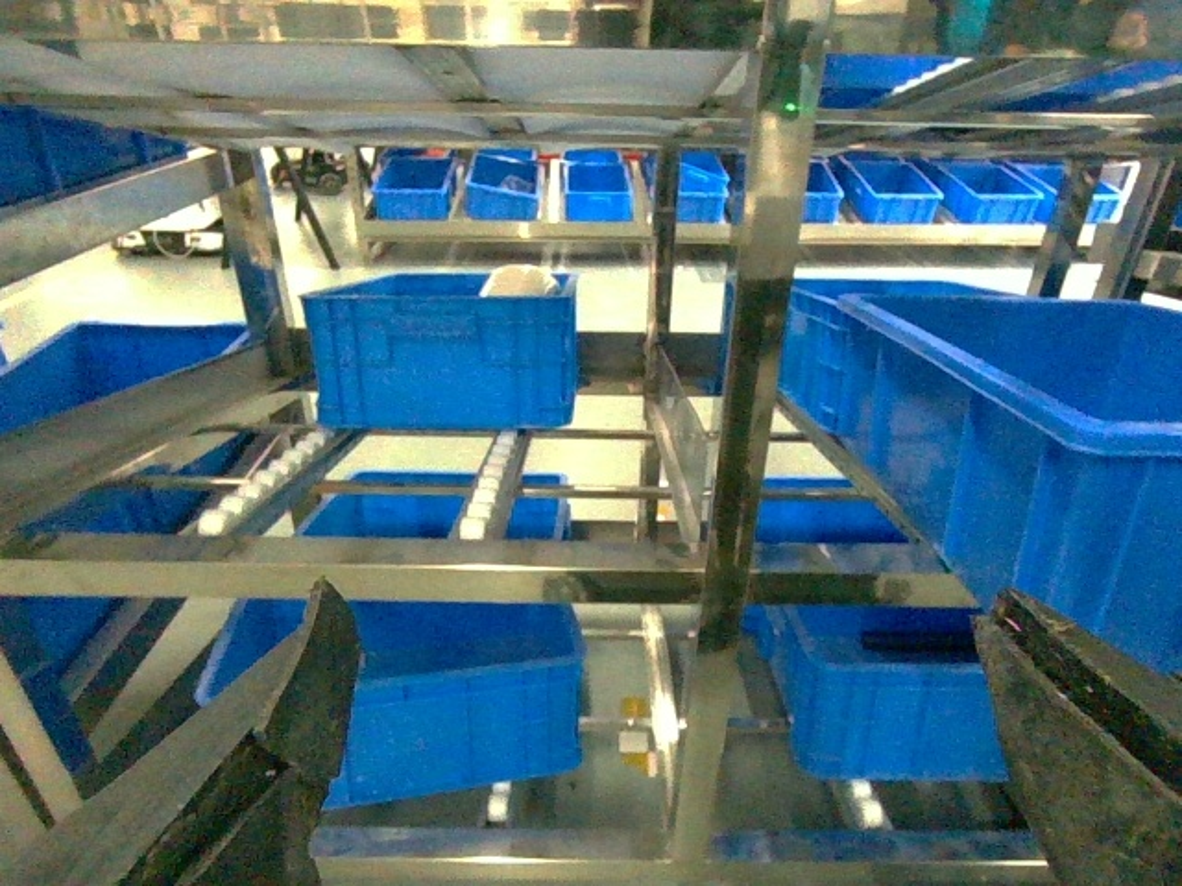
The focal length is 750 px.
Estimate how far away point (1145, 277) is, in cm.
114.3
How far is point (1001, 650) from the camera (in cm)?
9.5
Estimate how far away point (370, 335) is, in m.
0.864
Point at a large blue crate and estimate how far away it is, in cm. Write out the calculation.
Pixel: (416, 351)
Edge pixels: (313, 351), (575, 351)
Apparent size = 575 - 313 = 262 px
Physical size ~ 30.9 cm
Depth = focal length * physical size / apparent size = 750 * 30.9 / 262 = 88.5 cm
